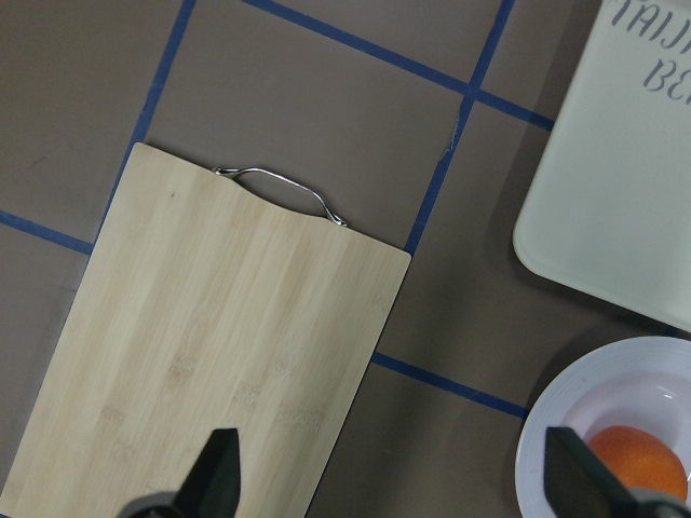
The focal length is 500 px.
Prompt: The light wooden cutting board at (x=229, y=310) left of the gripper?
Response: yes

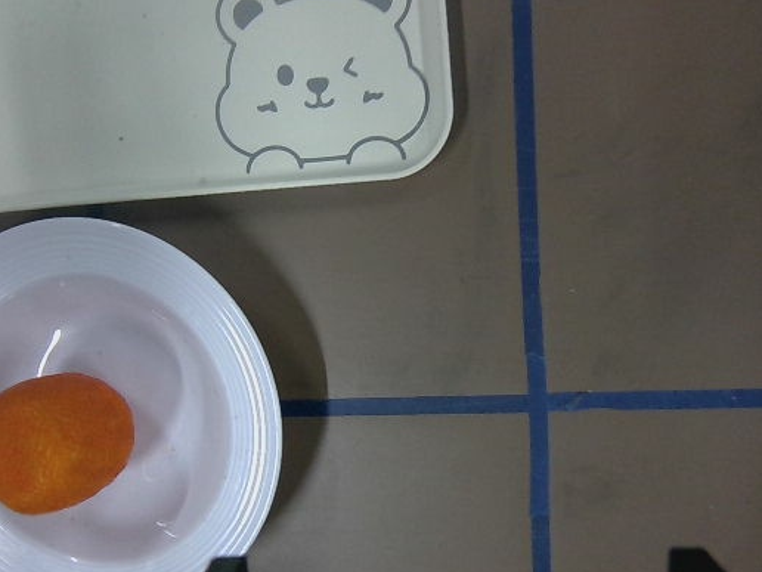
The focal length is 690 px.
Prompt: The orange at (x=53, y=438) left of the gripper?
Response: yes

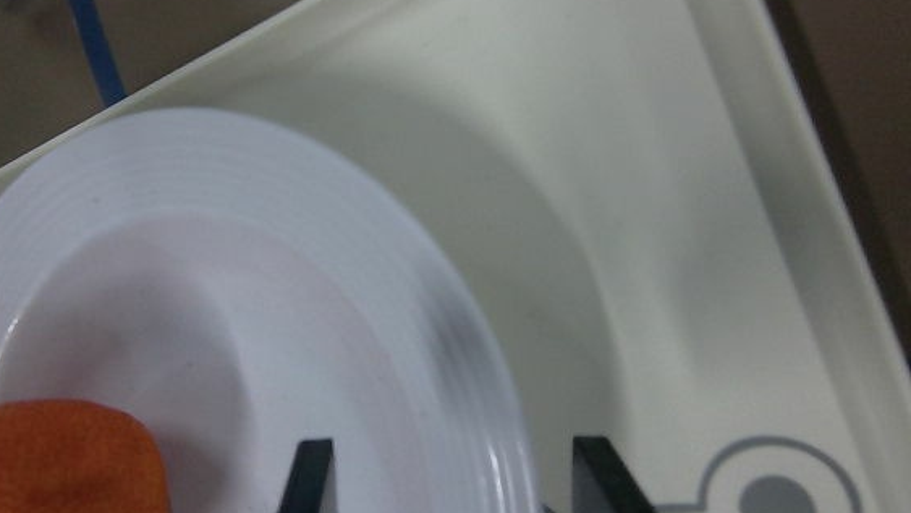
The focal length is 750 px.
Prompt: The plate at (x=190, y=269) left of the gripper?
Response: yes

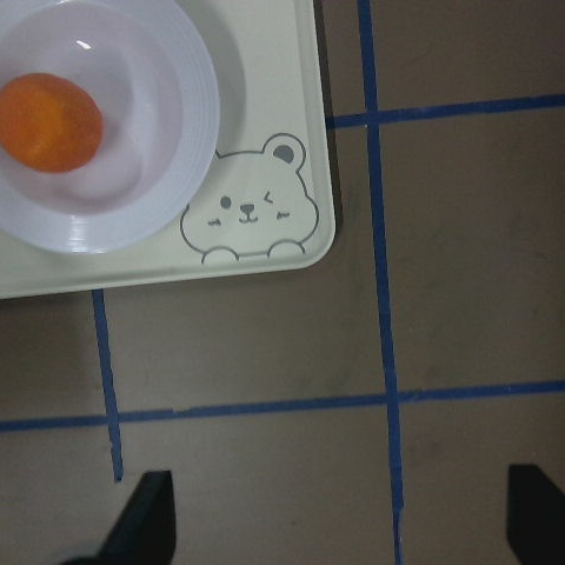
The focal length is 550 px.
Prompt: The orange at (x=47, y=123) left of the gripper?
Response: yes

